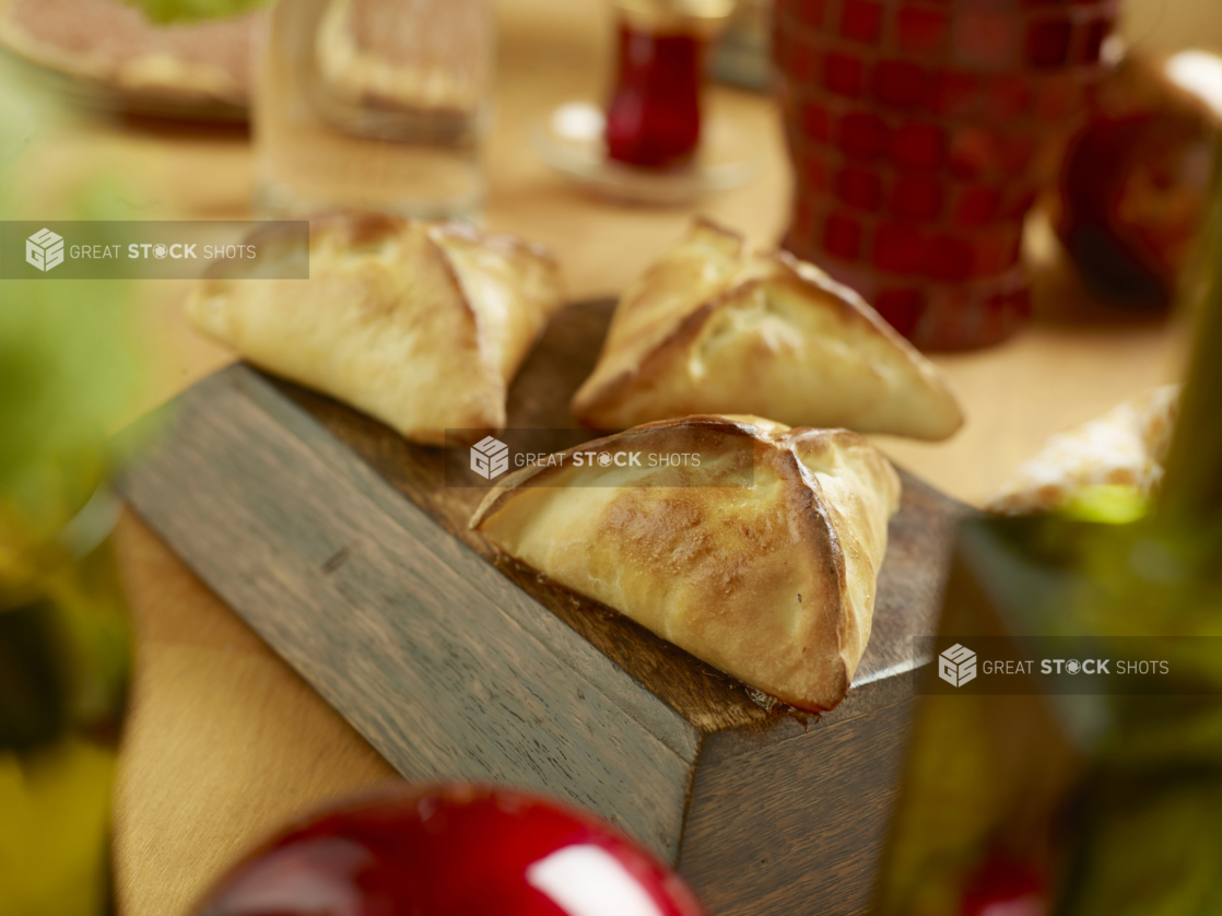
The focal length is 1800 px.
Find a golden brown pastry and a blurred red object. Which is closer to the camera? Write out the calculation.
Golden brown pastry: pixel (720, 541), depth ≈ 44.6 cm
Blurred red object: pixel (655, 100), depth ≈ 79.6 cm
Depths: 44.6 < 79.6
Closer: golden brown pastry
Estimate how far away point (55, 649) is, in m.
0.36
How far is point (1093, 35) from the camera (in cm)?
64.3
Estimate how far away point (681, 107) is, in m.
0.81
